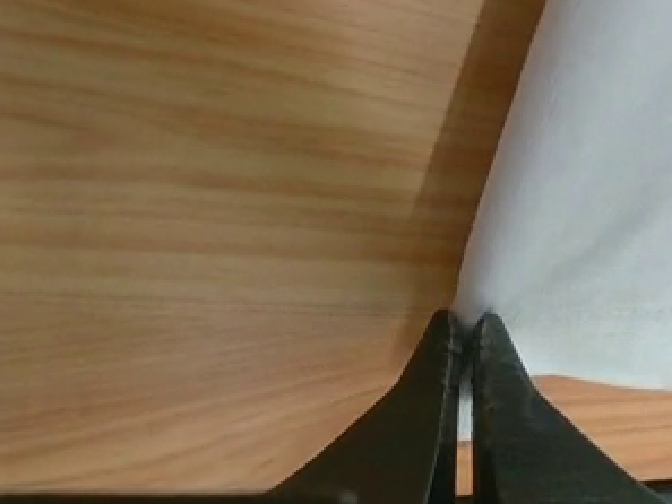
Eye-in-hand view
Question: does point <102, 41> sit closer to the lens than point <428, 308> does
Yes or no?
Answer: Yes

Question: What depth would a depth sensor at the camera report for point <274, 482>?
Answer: 17.4 cm

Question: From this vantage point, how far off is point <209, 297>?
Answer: 14.3 cm

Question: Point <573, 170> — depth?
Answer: 13.5 cm

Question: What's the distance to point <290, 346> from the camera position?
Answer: 15.4 cm

